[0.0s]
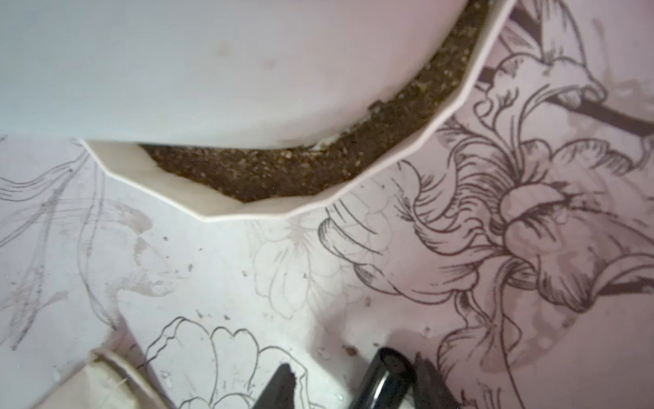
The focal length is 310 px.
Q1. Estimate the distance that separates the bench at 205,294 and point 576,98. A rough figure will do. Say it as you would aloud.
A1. One hundred thirty-two millimetres

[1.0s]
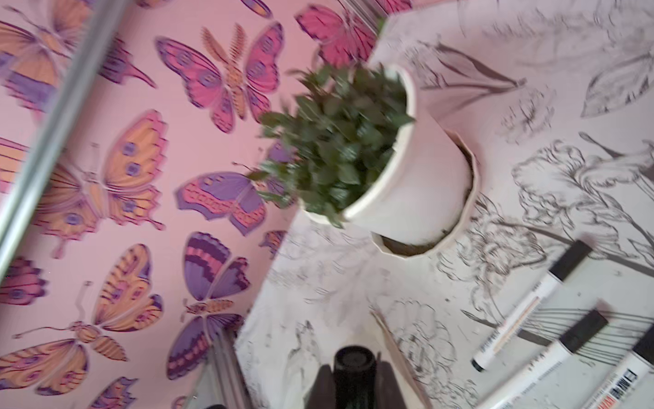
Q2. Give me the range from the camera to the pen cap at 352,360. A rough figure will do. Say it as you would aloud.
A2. Ninety-one millimetres

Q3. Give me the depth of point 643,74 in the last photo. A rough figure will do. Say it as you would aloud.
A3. Two hundred forty-nine millimetres

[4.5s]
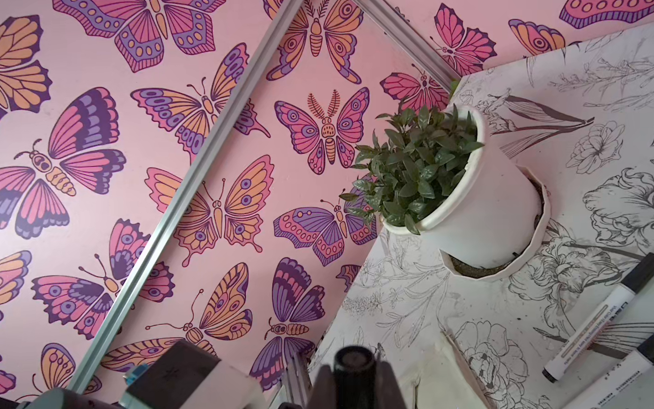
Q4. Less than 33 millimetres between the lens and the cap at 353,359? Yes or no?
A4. No

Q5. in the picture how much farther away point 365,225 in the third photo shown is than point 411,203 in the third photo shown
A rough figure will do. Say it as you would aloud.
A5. Four hundred fifteen millimetres

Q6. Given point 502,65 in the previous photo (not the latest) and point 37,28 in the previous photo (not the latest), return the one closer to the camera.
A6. Point 502,65 in the previous photo (not the latest)

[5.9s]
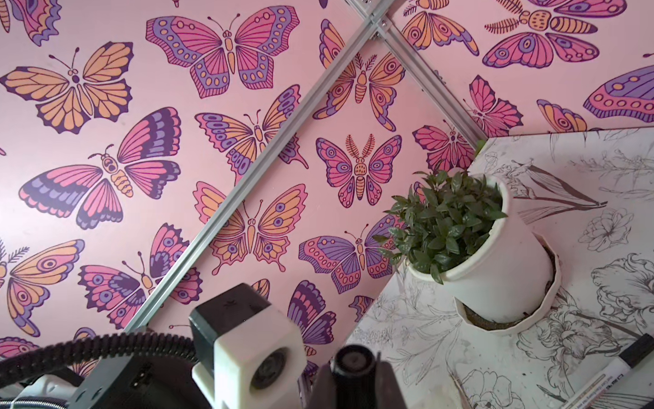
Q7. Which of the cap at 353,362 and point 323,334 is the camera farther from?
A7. Point 323,334

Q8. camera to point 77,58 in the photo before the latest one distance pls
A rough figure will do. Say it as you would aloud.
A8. Five hundred eighty millimetres

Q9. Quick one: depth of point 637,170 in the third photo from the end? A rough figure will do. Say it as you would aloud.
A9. Two hundred thirty-two millimetres

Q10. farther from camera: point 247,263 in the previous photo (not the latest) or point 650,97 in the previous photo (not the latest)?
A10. Point 247,263 in the previous photo (not the latest)

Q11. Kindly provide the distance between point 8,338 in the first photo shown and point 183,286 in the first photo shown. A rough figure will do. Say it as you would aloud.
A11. One hundred fourteen millimetres

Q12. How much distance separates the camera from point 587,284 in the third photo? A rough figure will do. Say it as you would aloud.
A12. Two hundred eighty-four millimetres

